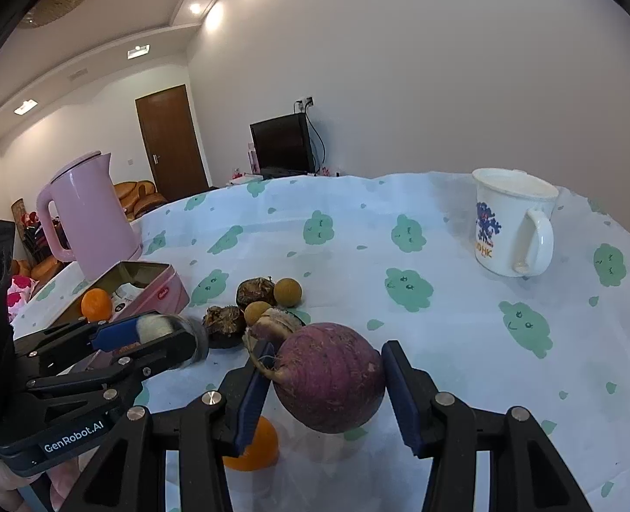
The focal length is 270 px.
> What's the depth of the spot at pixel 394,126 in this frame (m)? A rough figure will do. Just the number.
1.26
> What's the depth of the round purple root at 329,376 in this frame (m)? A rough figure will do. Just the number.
0.09
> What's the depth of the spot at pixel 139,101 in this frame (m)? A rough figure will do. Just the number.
2.99
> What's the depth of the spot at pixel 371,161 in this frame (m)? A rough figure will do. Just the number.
1.49
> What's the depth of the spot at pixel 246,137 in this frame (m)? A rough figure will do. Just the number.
2.58
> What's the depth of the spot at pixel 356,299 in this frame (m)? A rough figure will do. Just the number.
0.24
